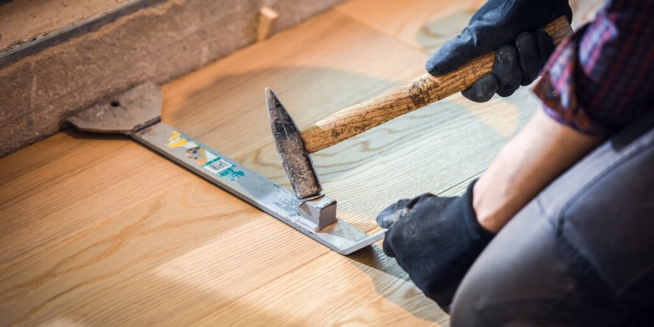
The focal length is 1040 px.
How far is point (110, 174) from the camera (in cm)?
112.0
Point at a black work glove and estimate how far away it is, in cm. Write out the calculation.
Pixel: (434, 241)
Edges: (410, 200), (458, 285)
Size in the image = sqrt((458 - 410)^2 + (285 - 200)^2) = 98 px
Physical size: about 8.6 cm
Distance from the camera = focal length * physical size / size in the image = 1040 * 8.6 / 98 = 91.3 cm
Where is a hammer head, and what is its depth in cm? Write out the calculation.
Pixel: (292, 149)
Edges: (267, 87), (310, 196)
Size in the image = sqrt((310 - 267)^2 + (196 - 87)^2) = 117 px
Physical size: about 11.0 cm
Distance from the camera = focal length * physical size / size in the image = 1040 * 11.0 / 117 = 97.8 cm
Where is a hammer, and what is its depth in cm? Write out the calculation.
Pixel: (370, 112)
Edges: (281, 154), (569, 26)
Size in the image = sqrt((569 - 281)^2 + (154 - 26)^2) = 315 px
Physical size: about 29.5 cm
Distance from the camera = focal length * physical size / size in the image = 1040 * 29.5 / 315 = 97.4 cm
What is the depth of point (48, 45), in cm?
114.1
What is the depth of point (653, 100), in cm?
80.0
